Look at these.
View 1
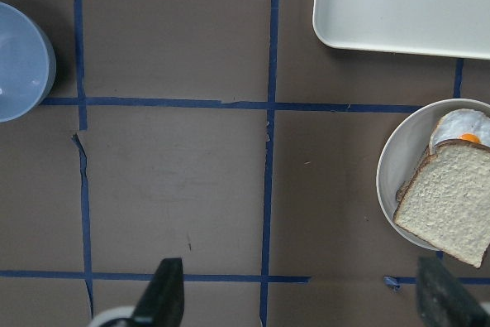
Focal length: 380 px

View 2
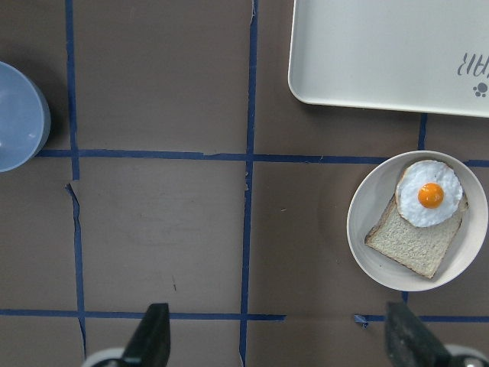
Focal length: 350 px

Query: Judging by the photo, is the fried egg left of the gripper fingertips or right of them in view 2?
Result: Right.
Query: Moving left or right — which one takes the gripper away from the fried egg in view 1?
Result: Left.
